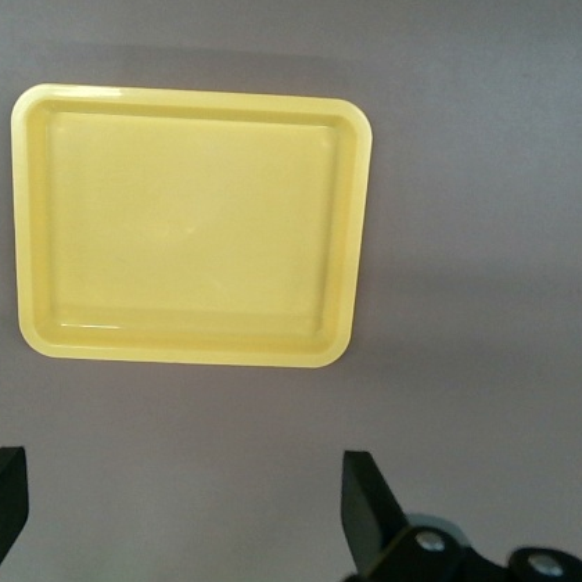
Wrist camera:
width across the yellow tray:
33.1 cm
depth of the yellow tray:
53.9 cm
